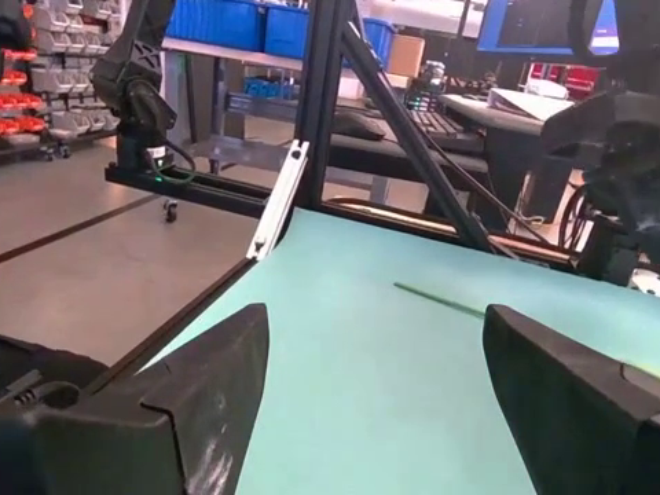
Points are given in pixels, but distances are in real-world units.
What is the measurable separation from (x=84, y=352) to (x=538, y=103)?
162.9cm

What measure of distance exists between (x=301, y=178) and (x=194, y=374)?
0.474 m

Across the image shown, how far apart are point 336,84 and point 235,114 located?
290.0 cm

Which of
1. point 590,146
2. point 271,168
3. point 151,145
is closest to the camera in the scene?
point 590,146

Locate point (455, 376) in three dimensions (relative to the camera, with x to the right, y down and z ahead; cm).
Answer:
(9.5, 9.6, 33.1)

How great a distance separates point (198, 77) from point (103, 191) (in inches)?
40.01

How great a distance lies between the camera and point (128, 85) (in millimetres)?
569

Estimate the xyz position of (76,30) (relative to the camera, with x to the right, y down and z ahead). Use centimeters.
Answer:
(-200.1, -170.8, 351.6)

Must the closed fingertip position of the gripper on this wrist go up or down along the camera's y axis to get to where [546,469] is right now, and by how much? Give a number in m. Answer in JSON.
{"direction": "down", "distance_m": 0.021}

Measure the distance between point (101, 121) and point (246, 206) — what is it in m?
3.927

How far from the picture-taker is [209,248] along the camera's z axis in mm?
2483

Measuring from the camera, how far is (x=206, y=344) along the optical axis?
0.269ft

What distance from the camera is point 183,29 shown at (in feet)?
7.205

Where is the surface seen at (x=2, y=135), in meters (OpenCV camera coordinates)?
(-2.441, -0.834, 3.324)

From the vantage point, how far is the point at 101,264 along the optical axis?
2158 millimetres

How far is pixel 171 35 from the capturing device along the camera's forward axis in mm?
2244

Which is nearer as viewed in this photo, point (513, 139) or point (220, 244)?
point (513, 139)

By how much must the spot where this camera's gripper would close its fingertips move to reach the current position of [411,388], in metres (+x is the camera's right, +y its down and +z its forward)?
(0.045, 0.080, 0.202)

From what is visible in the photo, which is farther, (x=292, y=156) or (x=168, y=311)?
(x=168, y=311)

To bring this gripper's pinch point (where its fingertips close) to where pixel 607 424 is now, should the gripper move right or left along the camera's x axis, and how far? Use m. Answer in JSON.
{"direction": "right", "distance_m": 0.028}

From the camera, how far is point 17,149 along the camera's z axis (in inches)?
131.72

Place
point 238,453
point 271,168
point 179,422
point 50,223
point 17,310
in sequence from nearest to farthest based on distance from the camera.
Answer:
point 179,422, point 238,453, point 17,310, point 50,223, point 271,168

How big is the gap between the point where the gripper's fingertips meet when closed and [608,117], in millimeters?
191

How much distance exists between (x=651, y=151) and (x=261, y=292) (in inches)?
11.81

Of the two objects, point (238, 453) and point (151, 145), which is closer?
point (238, 453)

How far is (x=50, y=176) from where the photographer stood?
3186 mm

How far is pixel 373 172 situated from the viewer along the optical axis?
822 mm
